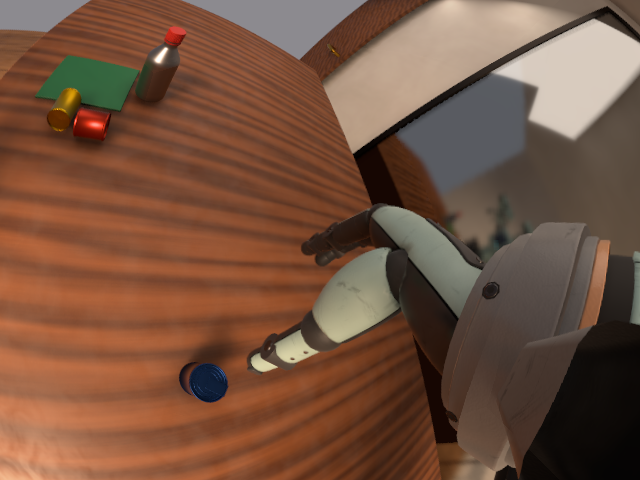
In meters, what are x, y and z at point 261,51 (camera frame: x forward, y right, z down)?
(0.725, -0.221, -0.714)

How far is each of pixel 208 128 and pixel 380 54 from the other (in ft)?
4.099

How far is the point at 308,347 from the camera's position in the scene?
0.304 feet

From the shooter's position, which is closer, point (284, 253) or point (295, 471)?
point (295, 471)

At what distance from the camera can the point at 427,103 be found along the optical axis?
854 mm

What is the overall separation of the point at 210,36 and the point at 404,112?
891 millimetres

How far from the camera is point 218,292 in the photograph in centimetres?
31.3

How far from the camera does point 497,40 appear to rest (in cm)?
65.7

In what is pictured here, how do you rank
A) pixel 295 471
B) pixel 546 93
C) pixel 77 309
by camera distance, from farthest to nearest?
pixel 546 93 > pixel 295 471 > pixel 77 309

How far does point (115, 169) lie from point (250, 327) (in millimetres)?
302

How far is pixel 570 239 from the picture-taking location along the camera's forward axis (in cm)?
2.9

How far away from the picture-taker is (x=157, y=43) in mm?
374

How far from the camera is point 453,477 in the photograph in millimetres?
583

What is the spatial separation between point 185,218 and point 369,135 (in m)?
1.069

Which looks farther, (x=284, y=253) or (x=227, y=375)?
(x=284, y=253)

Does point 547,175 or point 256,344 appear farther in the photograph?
point 547,175

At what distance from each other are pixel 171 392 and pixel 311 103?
90.5 cm

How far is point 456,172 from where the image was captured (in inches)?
30.89

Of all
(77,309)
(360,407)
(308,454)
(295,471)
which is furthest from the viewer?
(360,407)

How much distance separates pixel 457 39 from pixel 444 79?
0.926 feet

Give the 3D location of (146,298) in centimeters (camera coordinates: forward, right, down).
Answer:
(23.8, -20.7, 7.0)

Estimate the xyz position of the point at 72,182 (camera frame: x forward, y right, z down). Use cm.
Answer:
(19.9, -32.3, -7.5)

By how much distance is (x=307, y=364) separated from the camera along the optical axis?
0.365 meters
